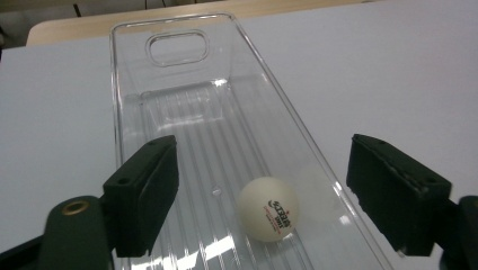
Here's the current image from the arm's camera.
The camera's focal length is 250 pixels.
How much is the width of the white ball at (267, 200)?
For the white ball at (267, 200), the width is 3.7 cm.
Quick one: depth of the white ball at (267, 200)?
The range from the camera to the white ball at (267, 200) is 14.4 cm.
